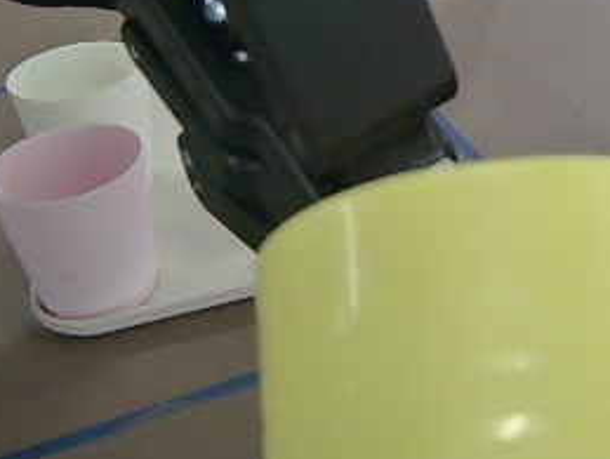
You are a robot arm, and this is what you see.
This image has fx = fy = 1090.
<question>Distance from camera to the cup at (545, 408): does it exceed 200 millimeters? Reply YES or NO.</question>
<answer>NO</answer>
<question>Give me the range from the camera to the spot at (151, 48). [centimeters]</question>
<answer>22.6 centimeters</answer>
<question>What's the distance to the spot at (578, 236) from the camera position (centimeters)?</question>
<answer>11.5 centimeters</answer>
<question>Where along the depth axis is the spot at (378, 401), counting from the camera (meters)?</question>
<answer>0.122 meters</answer>
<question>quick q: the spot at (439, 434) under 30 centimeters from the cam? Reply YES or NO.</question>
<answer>YES</answer>
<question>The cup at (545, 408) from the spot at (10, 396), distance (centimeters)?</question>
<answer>47.8 centimeters</answer>
